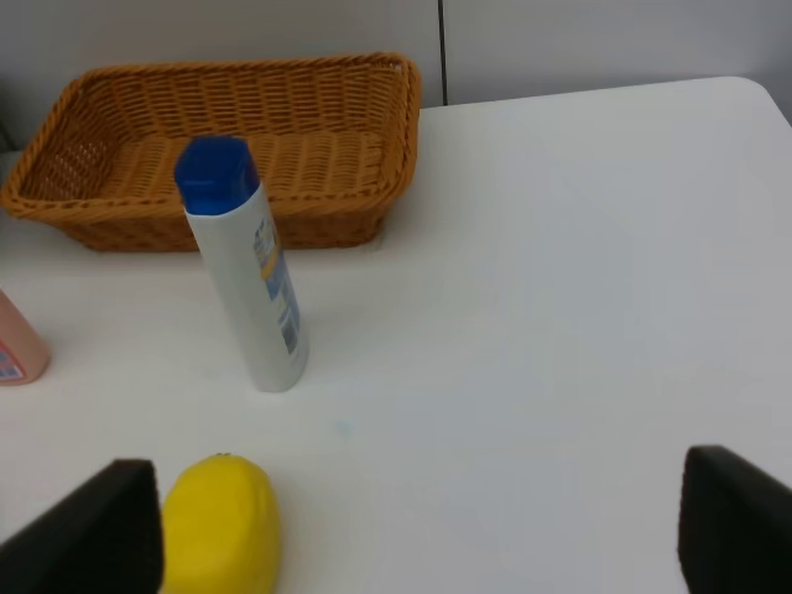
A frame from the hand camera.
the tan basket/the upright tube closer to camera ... upright tube
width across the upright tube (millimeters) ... 41
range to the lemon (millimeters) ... 357
